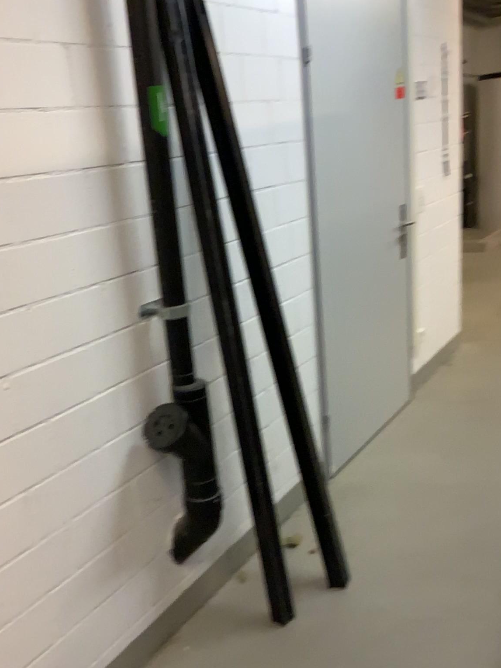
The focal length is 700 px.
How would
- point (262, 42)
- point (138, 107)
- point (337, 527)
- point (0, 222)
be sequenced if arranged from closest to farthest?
point (0, 222), point (138, 107), point (262, 42), point (337, 527)

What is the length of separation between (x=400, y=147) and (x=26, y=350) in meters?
2.54

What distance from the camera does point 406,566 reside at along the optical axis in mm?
2511

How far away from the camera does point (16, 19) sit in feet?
5.14

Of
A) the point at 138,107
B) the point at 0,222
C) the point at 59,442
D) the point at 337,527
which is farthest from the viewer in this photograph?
the point at 337,527

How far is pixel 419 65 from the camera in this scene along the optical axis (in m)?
3.76

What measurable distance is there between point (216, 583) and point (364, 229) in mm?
1704

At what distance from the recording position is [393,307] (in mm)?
3651

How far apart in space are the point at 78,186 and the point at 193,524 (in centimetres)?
112

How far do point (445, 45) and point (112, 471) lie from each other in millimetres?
3279

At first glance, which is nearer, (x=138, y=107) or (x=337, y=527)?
(x=138, y=107)

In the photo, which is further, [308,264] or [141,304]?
[308,264]

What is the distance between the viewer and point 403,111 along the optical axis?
11.9 ft

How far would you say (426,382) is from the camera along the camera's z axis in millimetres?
4207

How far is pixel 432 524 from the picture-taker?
277 cm

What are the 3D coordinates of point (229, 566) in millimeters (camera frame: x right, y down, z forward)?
(-75, 842, 2531)

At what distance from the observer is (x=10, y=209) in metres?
1.59

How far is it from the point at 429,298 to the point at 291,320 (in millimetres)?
1571

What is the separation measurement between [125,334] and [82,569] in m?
0.65

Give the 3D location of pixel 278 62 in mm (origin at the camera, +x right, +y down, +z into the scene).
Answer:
(103, -988, 2558)

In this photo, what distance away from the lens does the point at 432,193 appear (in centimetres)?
404

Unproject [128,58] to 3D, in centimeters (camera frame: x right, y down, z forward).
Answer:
(-33, -74, 188)

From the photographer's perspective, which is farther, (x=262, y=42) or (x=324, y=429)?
(x=324, y=429)
